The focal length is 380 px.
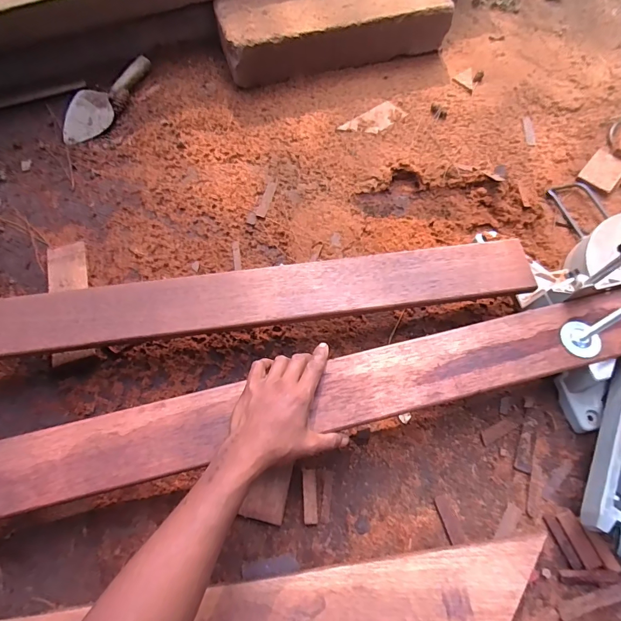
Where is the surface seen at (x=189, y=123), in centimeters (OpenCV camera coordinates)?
(-25.1, -38.8, 78.4)

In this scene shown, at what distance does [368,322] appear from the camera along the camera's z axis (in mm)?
617

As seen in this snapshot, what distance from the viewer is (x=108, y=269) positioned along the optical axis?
0.657m

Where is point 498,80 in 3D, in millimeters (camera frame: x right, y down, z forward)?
(428, -524, 862)

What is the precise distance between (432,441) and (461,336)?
0.161m

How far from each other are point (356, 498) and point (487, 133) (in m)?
0.750

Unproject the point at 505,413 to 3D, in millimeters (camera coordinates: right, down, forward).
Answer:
(287, 151, 556)

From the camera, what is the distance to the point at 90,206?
0.707 m

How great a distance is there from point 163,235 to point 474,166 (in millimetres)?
606

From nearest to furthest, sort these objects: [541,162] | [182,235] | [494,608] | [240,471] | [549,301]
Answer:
[240,471] < [494,608] < [549,301] < [182,235] < [541,162]

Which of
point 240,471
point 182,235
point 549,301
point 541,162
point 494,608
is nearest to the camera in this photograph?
point 240,471

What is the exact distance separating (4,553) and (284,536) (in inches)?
14.39

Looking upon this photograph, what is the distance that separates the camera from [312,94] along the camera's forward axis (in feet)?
2.708

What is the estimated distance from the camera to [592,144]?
778 mm

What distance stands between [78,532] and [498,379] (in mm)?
585

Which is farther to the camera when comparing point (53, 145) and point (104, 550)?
point (53, 145)

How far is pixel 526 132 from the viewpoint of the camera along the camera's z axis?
790mm

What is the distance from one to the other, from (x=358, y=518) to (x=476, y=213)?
55.5 centimetres

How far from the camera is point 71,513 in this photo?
0.515 metres

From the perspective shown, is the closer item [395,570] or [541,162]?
[395,570]

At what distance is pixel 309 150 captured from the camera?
75.5 centimetres

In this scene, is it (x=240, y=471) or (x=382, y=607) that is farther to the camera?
(x=382, y=607)

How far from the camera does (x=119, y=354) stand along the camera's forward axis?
1.960ft
